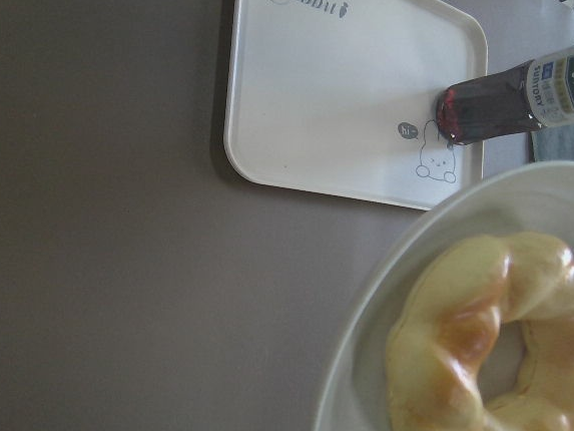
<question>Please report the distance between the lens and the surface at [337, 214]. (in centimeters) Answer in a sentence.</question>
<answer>In this image, the depth of the surface at [337, 214] is roughly 43 centimeters.</answer>
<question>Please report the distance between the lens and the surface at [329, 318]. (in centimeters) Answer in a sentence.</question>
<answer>In this image, the depth of the surface at [329, 318] is roughly 42 centimeters.</answer>
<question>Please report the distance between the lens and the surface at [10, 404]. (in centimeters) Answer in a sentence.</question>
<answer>In this image, the depth of the surface at [10, 404] is roughly 29 centimeters.</answer>
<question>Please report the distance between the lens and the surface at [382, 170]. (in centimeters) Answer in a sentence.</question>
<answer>In this image, the depth of the surface at [382, 170] is roughly 46 centimeters.</answer>
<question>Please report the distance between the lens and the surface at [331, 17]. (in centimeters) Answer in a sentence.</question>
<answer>In this image, the depth of the surface at [331, 17] is roughly 43 centimeters.</answer>
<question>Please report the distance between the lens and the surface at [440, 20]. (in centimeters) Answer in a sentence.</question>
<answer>In this image, the depth of the surface at [440, 20] is roughly 51 centimeters.</answer>
